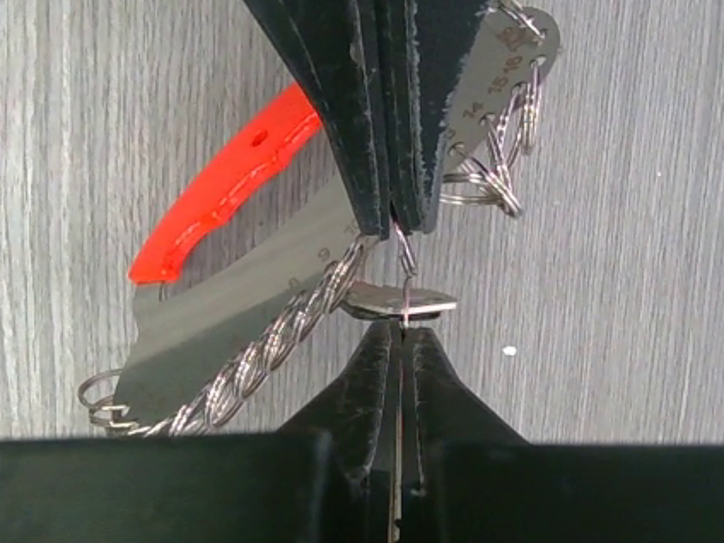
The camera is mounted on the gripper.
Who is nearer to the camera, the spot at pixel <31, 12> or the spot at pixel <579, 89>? The spot at pixel <31, 12>
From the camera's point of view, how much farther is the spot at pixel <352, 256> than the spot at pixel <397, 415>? 0.066 meters
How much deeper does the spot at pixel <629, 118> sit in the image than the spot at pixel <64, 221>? 0.044 meters
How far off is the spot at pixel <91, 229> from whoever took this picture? 0.216 meters
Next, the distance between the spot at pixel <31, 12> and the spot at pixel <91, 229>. 0.065 meters
